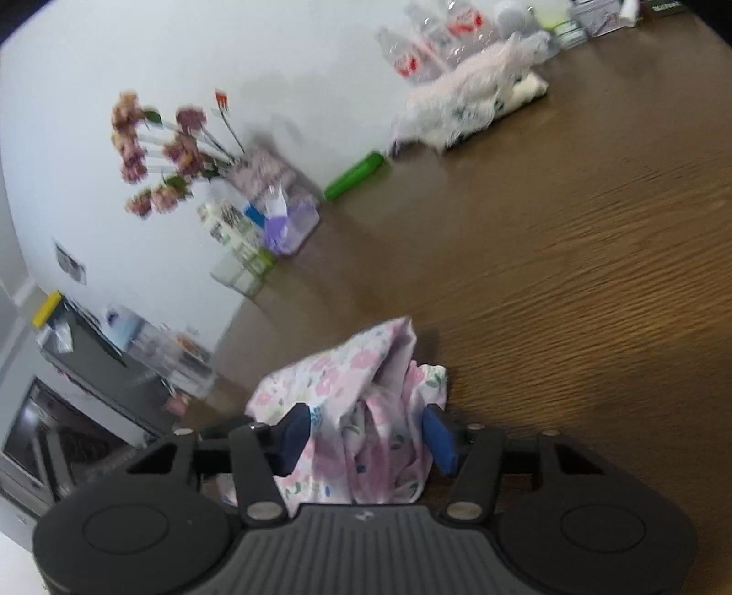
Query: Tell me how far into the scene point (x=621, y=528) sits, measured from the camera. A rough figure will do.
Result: 41 mm
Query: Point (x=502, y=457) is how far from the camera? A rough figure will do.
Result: 76 mm
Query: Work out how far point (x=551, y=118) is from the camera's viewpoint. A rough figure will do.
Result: 296 mm
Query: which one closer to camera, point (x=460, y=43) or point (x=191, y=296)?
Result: Point (x=460, y=43)
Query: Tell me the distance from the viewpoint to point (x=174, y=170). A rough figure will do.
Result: 711 mm
